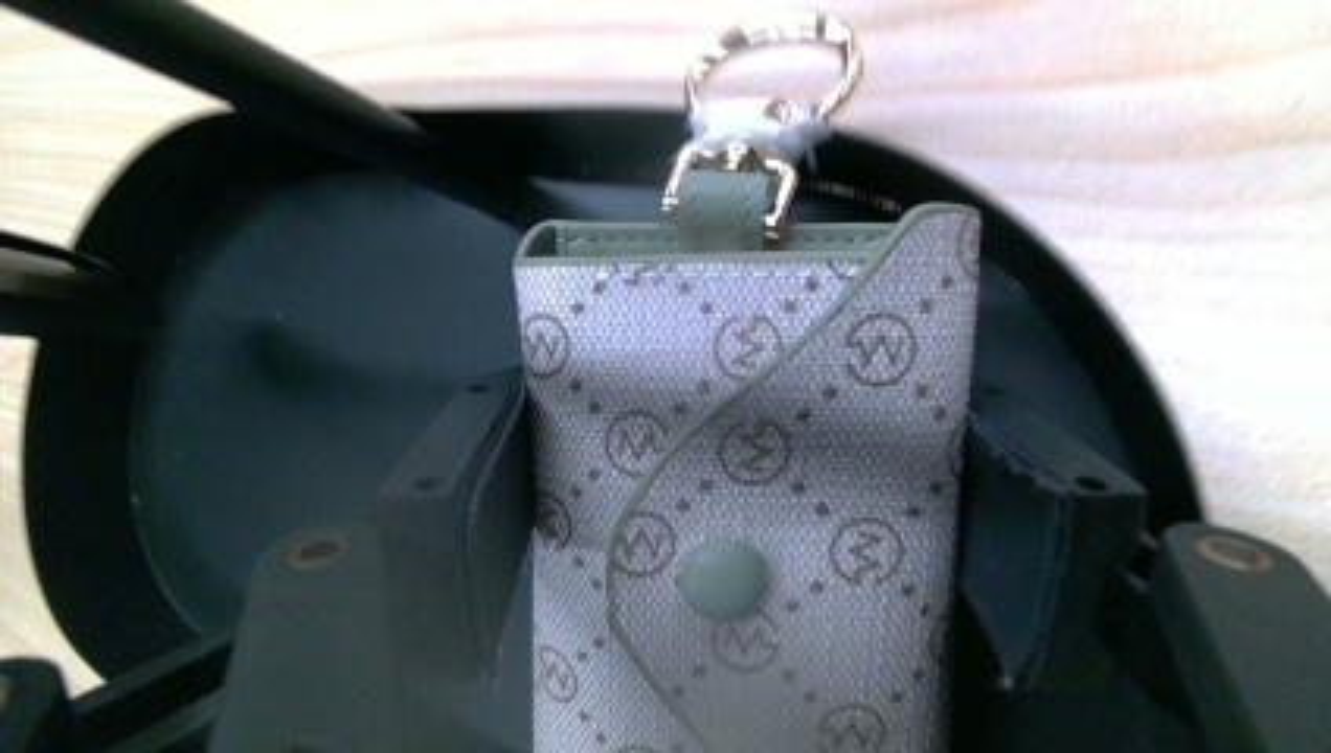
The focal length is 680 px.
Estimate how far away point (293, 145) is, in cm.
19.7
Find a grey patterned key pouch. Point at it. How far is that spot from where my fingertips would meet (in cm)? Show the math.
Where the fingertips would meet: pixel (717, 428), depth ≈ 11.2 cm
Grey patterned key pouch: pixel (745, 346), depth ≈ 7.3 cm
Ahead = object depth - fingertip depth = 7.3 - 11.2 = -3.9 cm
Right of the fingertips ≈ 0.0 cm
Down from the fingertips ≈ -1.2 cm
Distance = sqrt(ahead^2 + right^2 + down^2) = sqrt((-3.9)^2 + 0.0^2 + (-1.2)^2) = 4.1 cm
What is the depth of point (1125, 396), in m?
0.098
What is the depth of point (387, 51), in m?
0.200
